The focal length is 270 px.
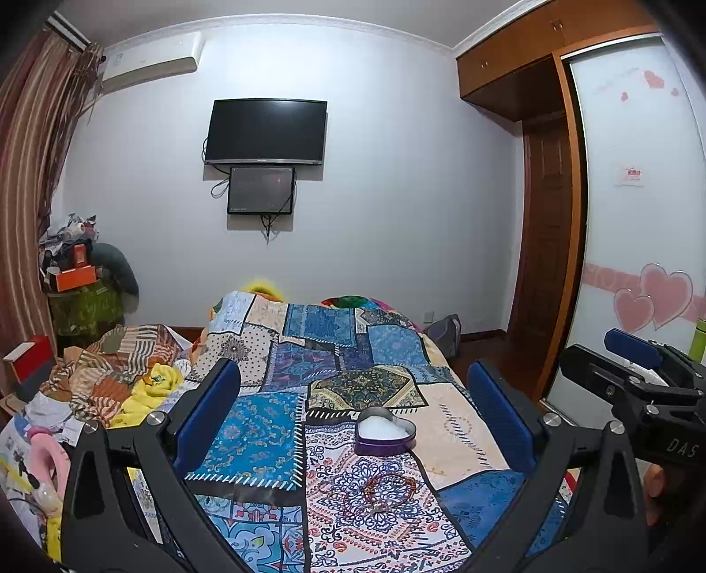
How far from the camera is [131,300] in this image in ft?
4.64

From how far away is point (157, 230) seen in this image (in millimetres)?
1390

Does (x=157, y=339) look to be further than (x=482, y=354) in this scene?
No

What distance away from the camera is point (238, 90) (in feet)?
4.33

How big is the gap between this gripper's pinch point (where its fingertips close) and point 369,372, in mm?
493

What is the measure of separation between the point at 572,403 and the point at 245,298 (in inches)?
63.33

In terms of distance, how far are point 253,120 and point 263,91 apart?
269 mm

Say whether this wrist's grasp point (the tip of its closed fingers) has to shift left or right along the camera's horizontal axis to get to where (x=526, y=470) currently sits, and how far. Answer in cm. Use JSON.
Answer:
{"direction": "right", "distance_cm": 5.3}

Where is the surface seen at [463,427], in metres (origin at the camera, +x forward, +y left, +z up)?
(0.417, -0.201, -0.262)

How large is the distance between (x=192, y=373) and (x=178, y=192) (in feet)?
4.28

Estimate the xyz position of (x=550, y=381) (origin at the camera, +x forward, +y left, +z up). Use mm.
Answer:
(1099, -1045, -522)

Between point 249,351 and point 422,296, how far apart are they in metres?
1.47

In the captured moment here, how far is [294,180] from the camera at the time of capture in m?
1.50

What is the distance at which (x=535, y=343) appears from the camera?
71.43 inches

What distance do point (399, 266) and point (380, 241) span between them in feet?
0.72

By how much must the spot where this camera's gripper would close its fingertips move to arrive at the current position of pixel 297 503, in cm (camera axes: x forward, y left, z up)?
(13.4, 7.4, -25.3)

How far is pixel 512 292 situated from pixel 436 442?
2.18 metres

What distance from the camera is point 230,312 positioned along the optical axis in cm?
85.5

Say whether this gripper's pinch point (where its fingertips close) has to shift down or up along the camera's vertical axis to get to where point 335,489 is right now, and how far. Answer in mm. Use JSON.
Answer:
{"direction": "down", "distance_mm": 251}

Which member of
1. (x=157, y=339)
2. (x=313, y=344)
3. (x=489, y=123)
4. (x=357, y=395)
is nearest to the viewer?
(x=357, y=395)

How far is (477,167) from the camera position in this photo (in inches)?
73.09

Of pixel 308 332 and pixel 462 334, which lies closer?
pixel 308 332

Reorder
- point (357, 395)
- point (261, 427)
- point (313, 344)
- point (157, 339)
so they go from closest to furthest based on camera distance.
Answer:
point (261, 427)
point (357, 395)
point (313, 344)
point (157, 339)

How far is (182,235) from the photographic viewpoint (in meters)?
1.45

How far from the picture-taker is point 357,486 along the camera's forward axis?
29.3 centimetres

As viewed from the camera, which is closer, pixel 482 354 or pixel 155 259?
pixel 155 259

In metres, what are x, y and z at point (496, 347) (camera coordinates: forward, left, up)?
(2.092, -1.244, -0.549)
